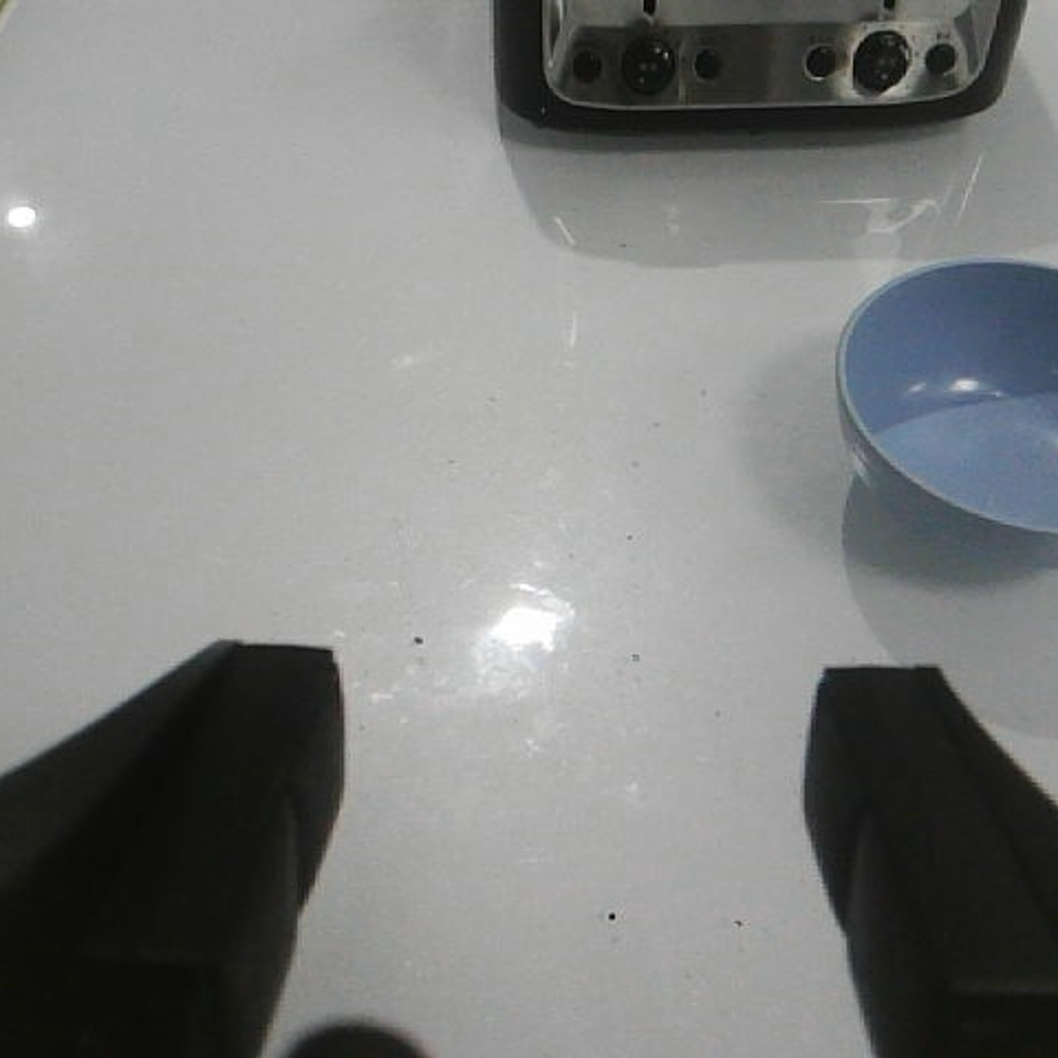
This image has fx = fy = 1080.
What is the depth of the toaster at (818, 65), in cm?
54.5
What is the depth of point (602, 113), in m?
0.551
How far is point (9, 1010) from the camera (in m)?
0.069
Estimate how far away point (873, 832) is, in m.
0.089
